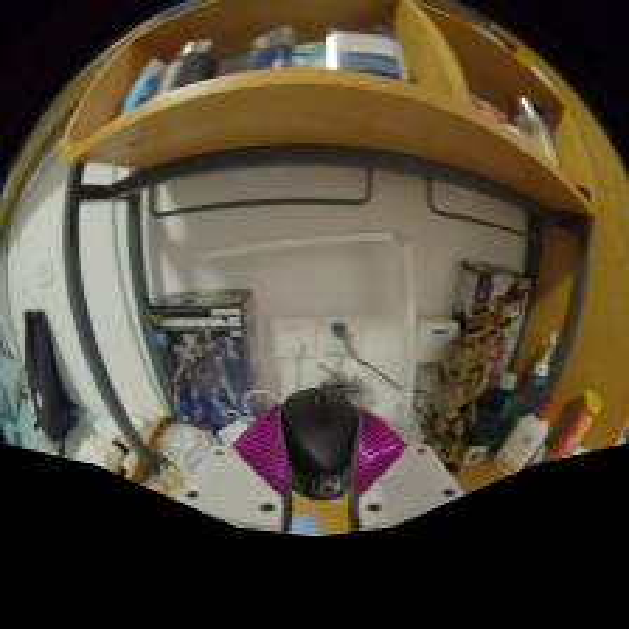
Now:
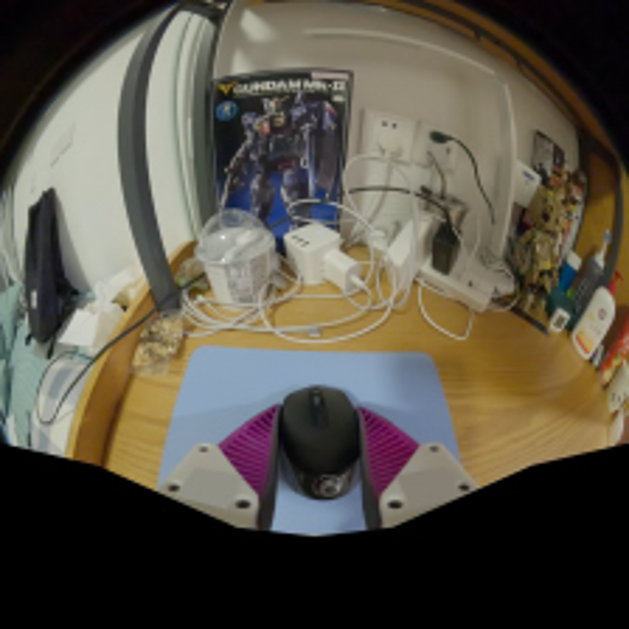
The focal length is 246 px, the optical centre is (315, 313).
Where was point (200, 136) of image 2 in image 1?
[151, 347]
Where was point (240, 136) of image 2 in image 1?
[176, 361]
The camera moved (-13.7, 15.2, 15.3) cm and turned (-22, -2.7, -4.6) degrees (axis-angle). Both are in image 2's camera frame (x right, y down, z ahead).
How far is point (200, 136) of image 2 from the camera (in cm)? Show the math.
Match in image 1: (151, 347)
Lens distortion: too large to triangulate
Depth by eye ≈ 27.1 cm
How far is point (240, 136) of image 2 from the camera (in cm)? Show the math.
Match in image 1: (176, 361)
Lens distortion: too large to triangulate
Depth by eye ≈ 25.8 cm
